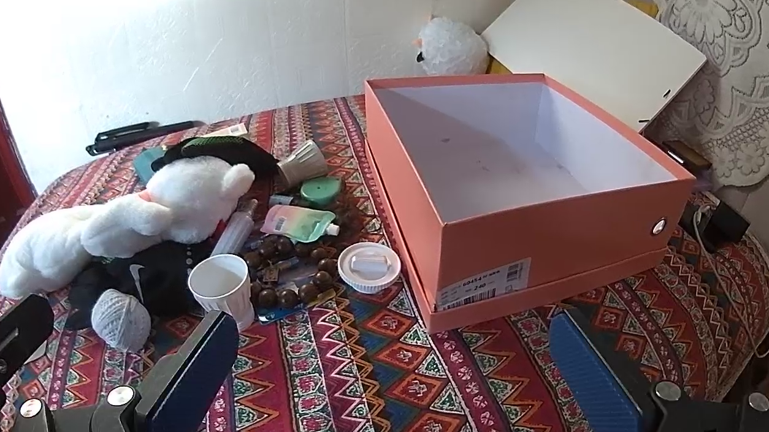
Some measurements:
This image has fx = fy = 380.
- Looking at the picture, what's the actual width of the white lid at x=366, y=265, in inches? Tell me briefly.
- The white lid at x=366, y=265 is roughly 2.6 inches across.
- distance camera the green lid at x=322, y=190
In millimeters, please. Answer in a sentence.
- The green lid at x=322, y=190 is at a depth of 522 millimeters.
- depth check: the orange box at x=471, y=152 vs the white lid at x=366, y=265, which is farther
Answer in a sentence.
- Of the orange box at x=471, y=152 and the white lid at x=366, y=265, the camera is farther from the orange box.
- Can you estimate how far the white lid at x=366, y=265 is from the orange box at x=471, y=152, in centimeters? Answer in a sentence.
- The distance from the orange box at x=471, y=152 to the white lid at x=366, y=265 is 32.1 centimeters.
